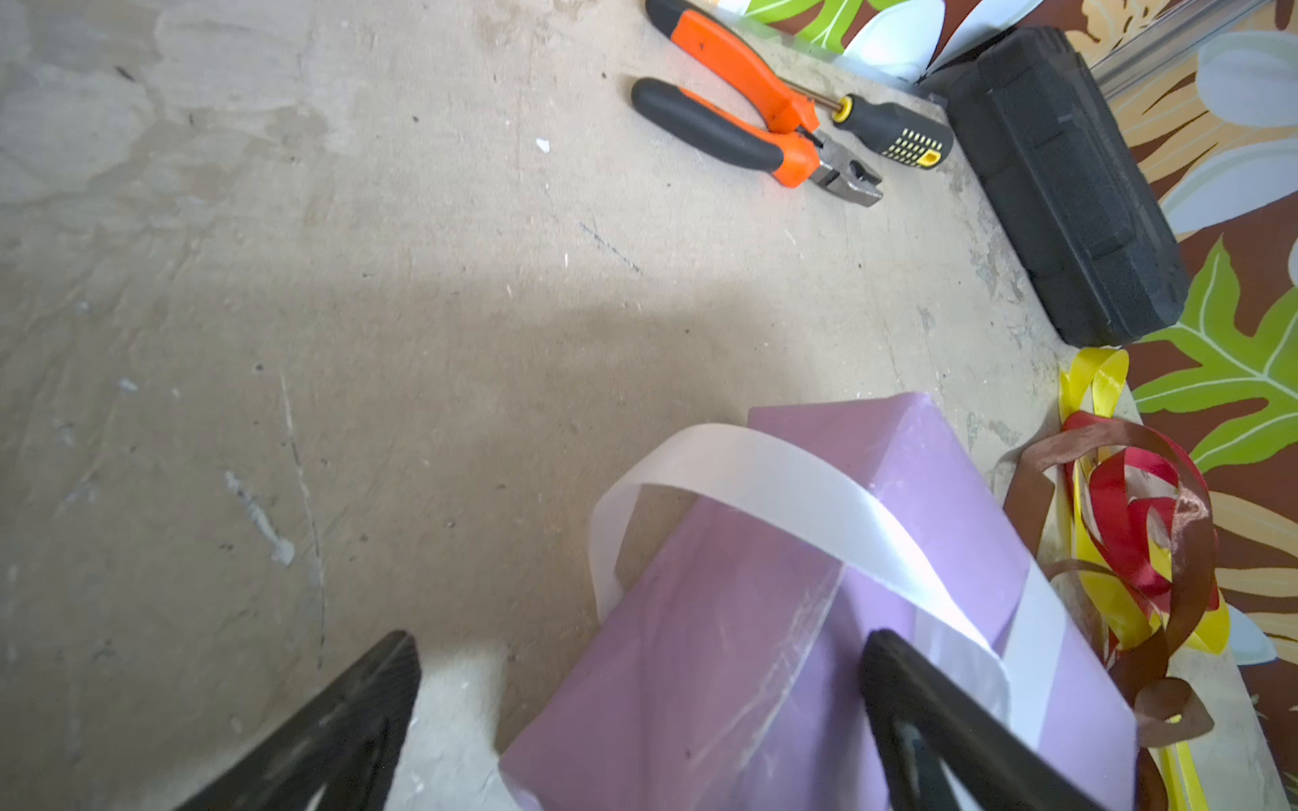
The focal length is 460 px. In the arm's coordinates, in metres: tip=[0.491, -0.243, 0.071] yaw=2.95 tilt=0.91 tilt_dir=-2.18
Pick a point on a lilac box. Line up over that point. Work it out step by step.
Lilac box: pixel (912, 464)
Going straight down, the gripper lands at: (563, 630)
Offset right in the image ≈ 0.067 m
Offset up in the image ≈ 0.040 m
Image right, in the arm's axes = (cos(yaw), sin(yaw)) = (cos(2.95), sin(2.95)) = (-0.982, 0.190)
Image up, in the arm's axes = (-sin(yaw), cos(yaw)) = (-0.190, -0.982)
Move = offset right · image right + offset up · image up = 0.067 · (-0.982, 0.190) + 0.040 · (-0.190, -0.982) = (-0.073, -0.027) m
New position = tip + move = (0.491, -0.243) + (-0.073, -0.027) = (0.418, -0.270) m
Distance to move = √((-0.073)² + (-0.027)²) = 0.078 m
Lined up before the move (within 0.02 m)? 0.078 ≥ 0.02, so no
